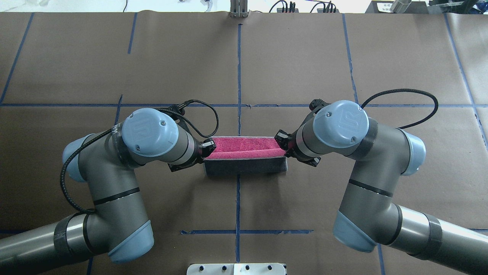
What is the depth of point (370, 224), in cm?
43.9
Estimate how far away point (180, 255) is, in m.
0.73
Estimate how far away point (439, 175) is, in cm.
82.1
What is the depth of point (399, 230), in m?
0.44
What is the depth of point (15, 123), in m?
0.86
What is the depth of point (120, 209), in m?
0.43
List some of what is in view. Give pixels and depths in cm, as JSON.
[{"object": "small metal cup", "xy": [398, 6], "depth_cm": 107.8}, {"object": "aluminium frame post", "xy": [238, 8], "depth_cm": 99.2}]
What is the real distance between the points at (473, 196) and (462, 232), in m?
0.47
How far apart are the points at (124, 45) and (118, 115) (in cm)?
28.5
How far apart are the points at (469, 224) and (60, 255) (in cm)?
100.6
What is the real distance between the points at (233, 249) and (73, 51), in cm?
88.9
